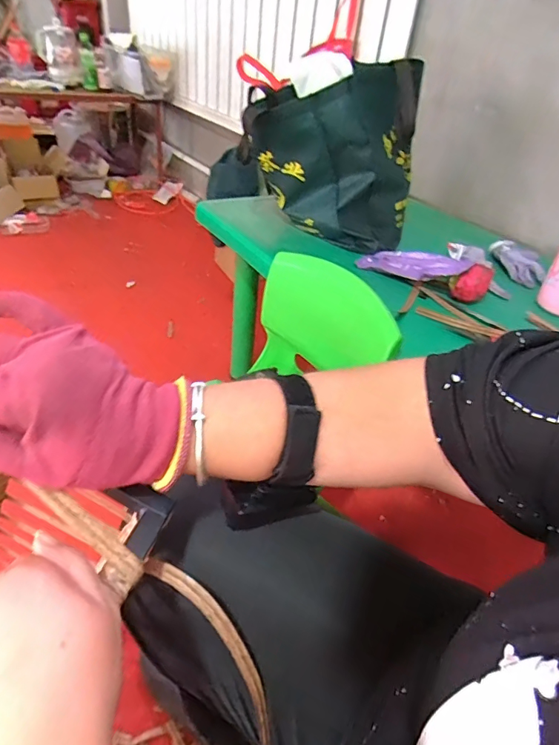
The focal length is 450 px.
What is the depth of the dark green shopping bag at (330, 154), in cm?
81.5
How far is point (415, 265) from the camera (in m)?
0.741
